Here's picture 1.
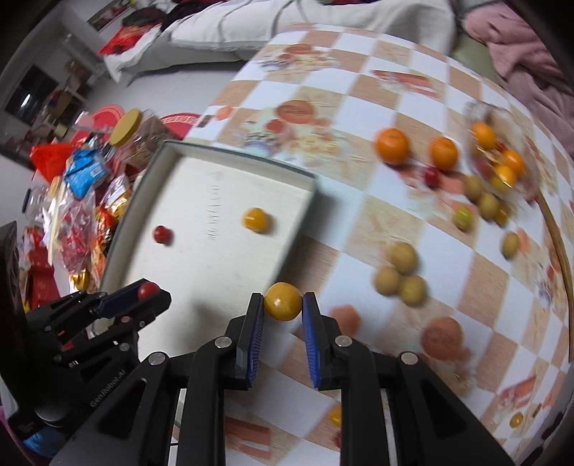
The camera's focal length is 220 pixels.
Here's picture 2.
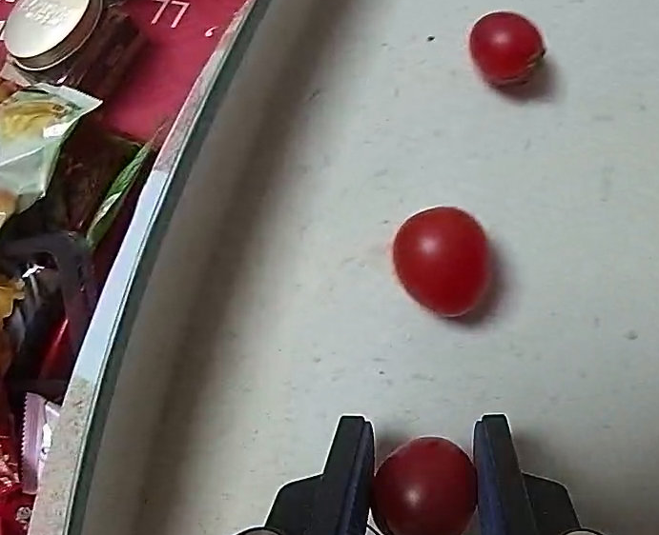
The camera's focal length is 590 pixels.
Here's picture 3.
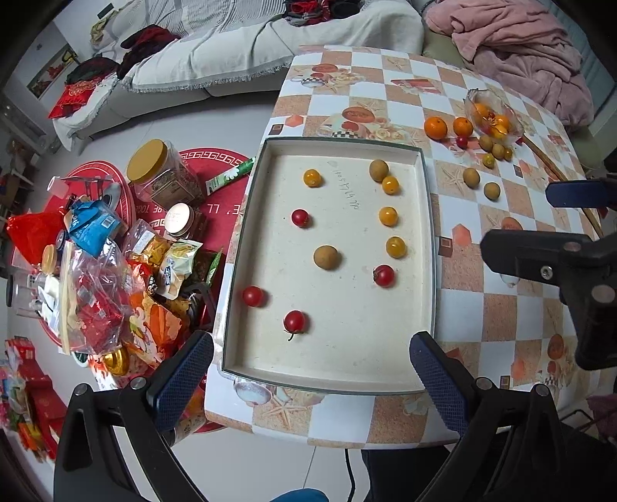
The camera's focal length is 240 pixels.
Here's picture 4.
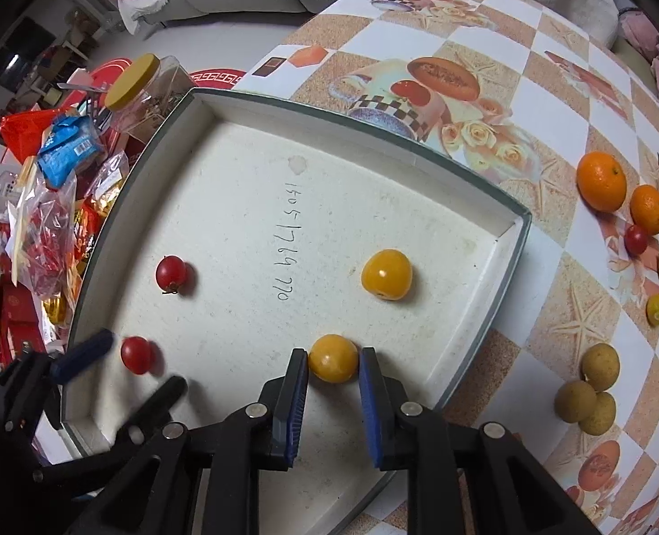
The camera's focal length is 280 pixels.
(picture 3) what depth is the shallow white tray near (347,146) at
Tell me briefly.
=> Looks like 28.8cm.
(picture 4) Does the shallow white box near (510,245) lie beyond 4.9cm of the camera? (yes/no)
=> Yes.
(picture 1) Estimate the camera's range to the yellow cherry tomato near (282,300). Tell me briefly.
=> Approximately 11.1cm.
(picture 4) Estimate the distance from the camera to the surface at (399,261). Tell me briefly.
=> The surface at (399,261) sits about 11.4cm away.
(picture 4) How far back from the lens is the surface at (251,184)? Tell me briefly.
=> I'd estimate 15.5cm.
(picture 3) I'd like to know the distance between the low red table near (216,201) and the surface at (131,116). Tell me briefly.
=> That's roughly 146.5cm.
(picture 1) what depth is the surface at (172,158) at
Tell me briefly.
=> 25.5cm from the camera.
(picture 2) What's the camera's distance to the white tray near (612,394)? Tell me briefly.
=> Looks like 13.2cm.
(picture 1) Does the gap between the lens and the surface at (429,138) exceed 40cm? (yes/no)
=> No.
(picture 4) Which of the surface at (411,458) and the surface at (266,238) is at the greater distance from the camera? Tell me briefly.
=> The surface at (266,238), I'd say.
